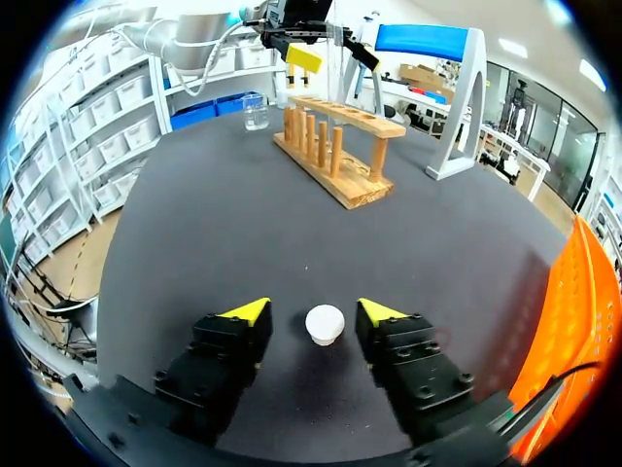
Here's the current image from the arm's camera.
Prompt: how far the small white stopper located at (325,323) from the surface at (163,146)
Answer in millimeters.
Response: Around 618 mm.

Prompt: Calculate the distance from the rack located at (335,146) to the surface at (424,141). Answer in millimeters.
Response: Around 321 mm.

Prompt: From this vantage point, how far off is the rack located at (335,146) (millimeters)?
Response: Around 207 mm.

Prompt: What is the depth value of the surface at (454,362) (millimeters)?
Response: Around 95 mm.

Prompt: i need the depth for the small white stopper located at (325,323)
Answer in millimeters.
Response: Around 103 mm.

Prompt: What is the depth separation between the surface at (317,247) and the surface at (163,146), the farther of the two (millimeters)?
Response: Around 258 mm.

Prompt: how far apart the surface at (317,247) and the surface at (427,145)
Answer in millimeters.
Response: Around 377 mm.

